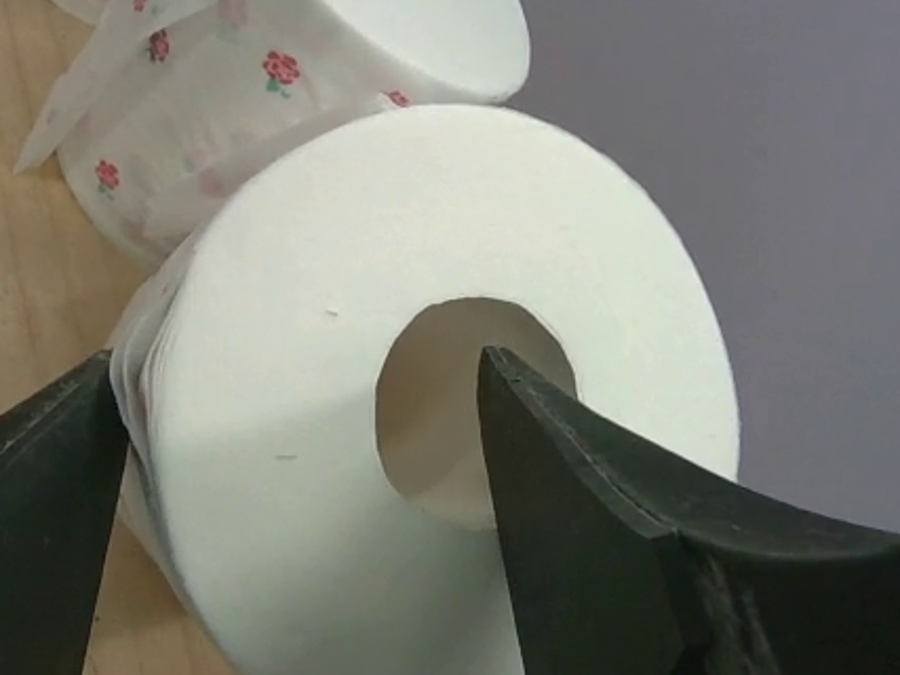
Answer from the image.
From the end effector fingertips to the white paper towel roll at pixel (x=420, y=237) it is 3.5 centimetres.
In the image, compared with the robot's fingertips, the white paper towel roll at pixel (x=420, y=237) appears higher.
